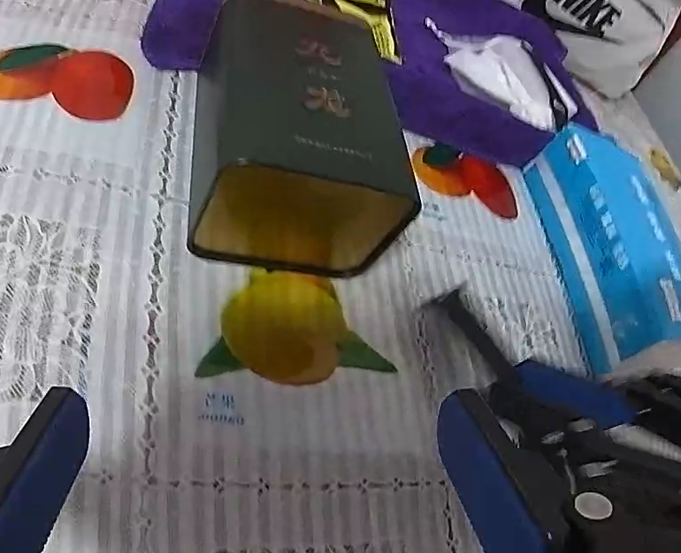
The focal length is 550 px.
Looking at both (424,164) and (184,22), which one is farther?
(424,164)

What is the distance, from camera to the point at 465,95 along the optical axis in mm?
309

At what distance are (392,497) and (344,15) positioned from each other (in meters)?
0.222

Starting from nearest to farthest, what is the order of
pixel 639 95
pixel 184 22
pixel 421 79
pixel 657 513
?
pixel 657 513, pixel 184 22, pixel 421 79, pixel 639 95

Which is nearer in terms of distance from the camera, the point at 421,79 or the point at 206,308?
the point at 206,308

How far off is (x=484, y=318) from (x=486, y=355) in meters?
0.040

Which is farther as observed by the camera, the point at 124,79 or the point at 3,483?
the point at 124,79

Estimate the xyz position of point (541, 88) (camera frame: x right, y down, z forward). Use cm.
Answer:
(16.1, -14.3, 38.7)

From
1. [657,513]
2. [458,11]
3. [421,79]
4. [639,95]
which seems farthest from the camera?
[639,95]

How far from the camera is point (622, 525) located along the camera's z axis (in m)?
0.071

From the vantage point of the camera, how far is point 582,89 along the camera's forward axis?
546 millimetres

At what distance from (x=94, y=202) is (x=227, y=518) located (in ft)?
0.444

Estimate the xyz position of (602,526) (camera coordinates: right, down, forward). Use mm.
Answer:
(42, 39, 72)

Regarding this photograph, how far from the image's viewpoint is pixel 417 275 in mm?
270

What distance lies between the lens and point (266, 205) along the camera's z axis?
19.3 centimetres

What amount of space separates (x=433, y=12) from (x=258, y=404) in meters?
0.387

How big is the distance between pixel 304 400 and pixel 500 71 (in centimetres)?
30.6

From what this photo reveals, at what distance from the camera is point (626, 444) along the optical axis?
0.174 metres

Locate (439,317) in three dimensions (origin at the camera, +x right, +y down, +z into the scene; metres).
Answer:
(0.048, 0.020, 0.259)

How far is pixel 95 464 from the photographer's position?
0.157m

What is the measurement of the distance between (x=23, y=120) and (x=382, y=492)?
0.222 meters

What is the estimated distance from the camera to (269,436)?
191 mm

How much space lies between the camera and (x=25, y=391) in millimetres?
157
